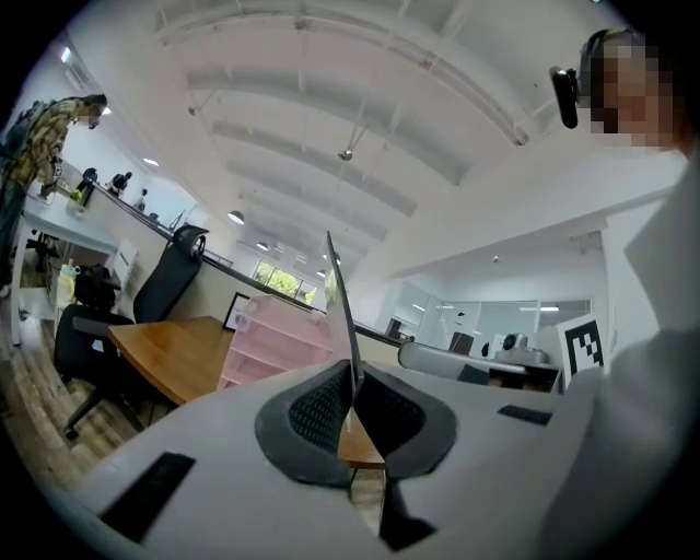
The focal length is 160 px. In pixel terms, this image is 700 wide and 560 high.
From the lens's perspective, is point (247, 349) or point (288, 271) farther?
point (288, 271)

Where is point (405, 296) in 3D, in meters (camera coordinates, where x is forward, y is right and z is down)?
(4.128, 1.389, 0.467)

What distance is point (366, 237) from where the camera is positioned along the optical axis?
519.5 centimetres

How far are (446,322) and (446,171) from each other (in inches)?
133.65

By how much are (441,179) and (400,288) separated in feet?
8.238

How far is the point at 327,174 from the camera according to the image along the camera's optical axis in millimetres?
3433

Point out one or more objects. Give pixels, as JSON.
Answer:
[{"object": "notebook", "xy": [341, 316]}, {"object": "organizer", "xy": [273, 339]}]

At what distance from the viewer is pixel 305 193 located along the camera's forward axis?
14.093 feet

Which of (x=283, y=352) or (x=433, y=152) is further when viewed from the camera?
(x=433, y=152)

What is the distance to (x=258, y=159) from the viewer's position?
11.178 feet

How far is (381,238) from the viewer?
495.8cm

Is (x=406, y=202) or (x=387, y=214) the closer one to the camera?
(x=406, y=202)

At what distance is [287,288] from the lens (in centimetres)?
642.7

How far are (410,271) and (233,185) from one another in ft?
19.599

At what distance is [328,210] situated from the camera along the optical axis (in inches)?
182.90

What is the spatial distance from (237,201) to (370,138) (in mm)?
5247

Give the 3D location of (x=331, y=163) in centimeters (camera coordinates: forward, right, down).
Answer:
(318.1, -42.6, -253.8)

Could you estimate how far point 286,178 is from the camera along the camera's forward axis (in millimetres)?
3951
